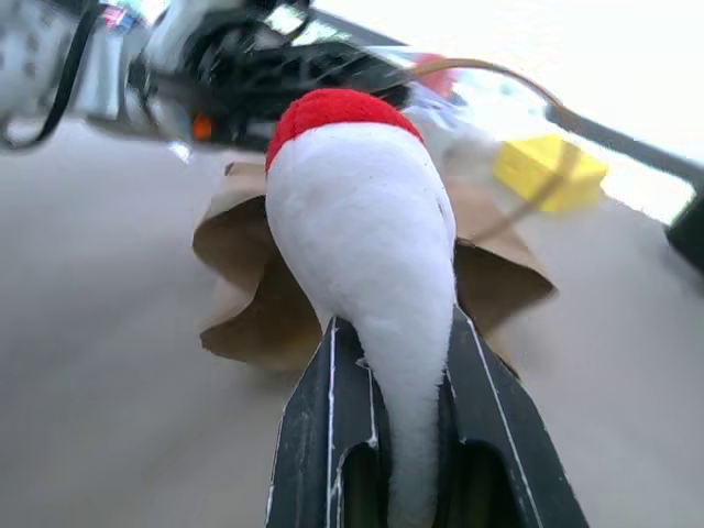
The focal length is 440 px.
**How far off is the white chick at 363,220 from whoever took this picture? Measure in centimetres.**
Its depth is about 7cm.

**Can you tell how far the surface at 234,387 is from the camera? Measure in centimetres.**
The surface at 234,387 sits about 26cm away.

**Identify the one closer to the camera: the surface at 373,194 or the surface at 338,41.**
The surface at 373,194 is nearer.

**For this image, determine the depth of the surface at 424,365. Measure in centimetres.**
The surface at 424,365 sits about 6cm away.

